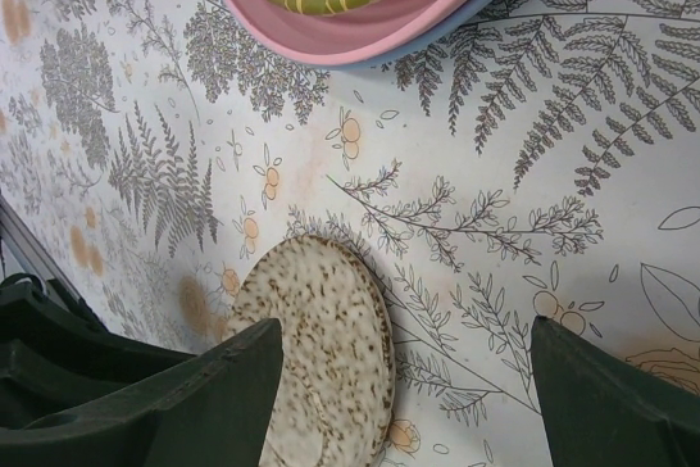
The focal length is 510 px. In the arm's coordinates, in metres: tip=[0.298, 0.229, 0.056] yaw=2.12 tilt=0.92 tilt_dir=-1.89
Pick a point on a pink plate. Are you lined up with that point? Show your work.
Pink plate: pixel (357, 35)
Where the gripper would land if lowered straight down: (483, 298)
Gap right in the picture: about -0.028 m
Gap up in the picture: about 0.086 m
Picture right, in the arm's axes = (cos(yaw), sin(yaw)) = (cos(2.12), sin(2.12)) = (-0.522, 0.853)
Picture up, in the arm's axes = (-sin(yaw), cos(yaw)) = (-0.853, -0.522)
Move = gap right * picture right + gap up * picture up = -0.028 * (-0.522, 0.853) + 0.086 * (-0.853, -0.522) = (-0.059, -0.069) m
Target = tip + move = (0.298, 0.229) + (-0.059, -0.069) = (0.239, 0.160) m
Distance to move = sqrt((-0.059)^2 + (-0.069)^2) = 0.091 m
Lined up (within 0.02 m)? 0.091 >= 0.02, so no
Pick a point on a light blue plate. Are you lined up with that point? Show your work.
Light blue plate: pixel (468, 12)
Where the gripper would land if lowered straight down: (483, 298)
Gap right in the picture: about 0.013 m, after correcting for the viewing angle (in raw pixels, the point is left of the landing spot)
Gap up in the picture: about 0.086 m
Picture right, in the arm's axes = (cos(yaw), sin(yaw)) = (cos(2.12), sin(2.12)) = (-0.522, 0.853)
Picture up, in the arm's axes = (-sin(yaw), cos(yaw)) = (-0.853, -0.522)
Move = gap right * picture right + gap up * picture up = 0.013 * (-0.522, 0.853) + 0.086 * (-0.853, -0.522) = (-0.080, -0.034) m
Target = tip + move = (0.298, 0.229) + (-0.080, -0.034) = (0.218, 0.195) m
Distance to move = sqrt((-0.080)^2 + (-0.034)^2) = 0.087 m
Lined up (within 0.02 m)? 0.087 >= 0.02, so no
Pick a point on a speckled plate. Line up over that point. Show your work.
Speckled plate: pixel (309, 284)
Where the gripper would land if lowered straight down: (483, 298)
Gap right in the picture: about -0.090 m
Gap up in the picture: about -0.009 m, after correcting for the viewing angle (in raw pixels, the point is above the landing spot)
Picture right, in the arm's axes = (cos(yaw), sin(yaw)) = (cos(2.12), sin(2.12)) = (-0.522, 0.853)
Picture up, in the arm's axes = (-sin(yaw), cos(yaw)) = (-0.853, -0.522)
Move = gap right * picture right + gap up * picture up = -0.090 * (-0.522, 0.853) + (-0.009) * (-0.853, -0.522) = (0.055, -0.072) m
Target = tip + move = (0.298, 0.229) + (0.055, -0.072) = (0.353, 0.157) m
Distance to move = sqrt(0.055^2 + (-0.072)^2) = 0.091 m
Lined up before moving (within 0.02 m)? 0.091 >= 0.02, so no
